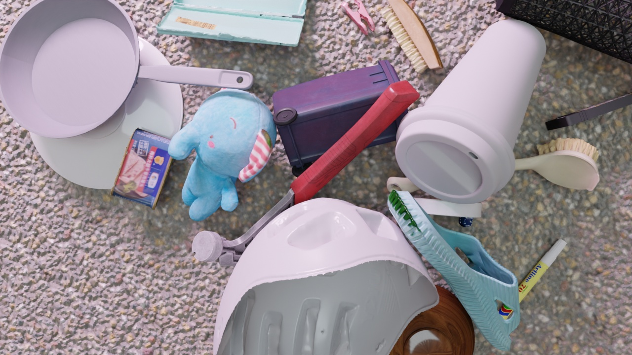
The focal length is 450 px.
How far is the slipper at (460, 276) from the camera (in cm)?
52.9
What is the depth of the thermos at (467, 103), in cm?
53.4
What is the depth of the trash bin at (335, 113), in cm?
57.5
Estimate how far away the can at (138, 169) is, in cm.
60.9
